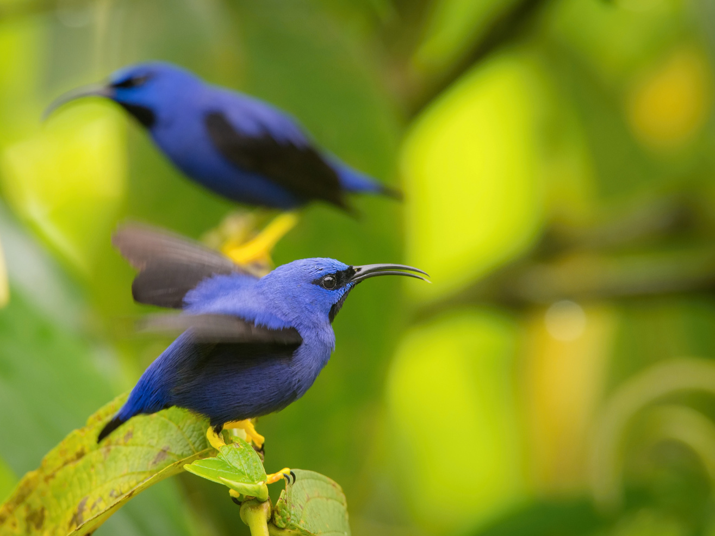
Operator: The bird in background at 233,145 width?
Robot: roughly 4.5 centimetres
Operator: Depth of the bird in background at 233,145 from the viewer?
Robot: roughly 34.9 centimetres
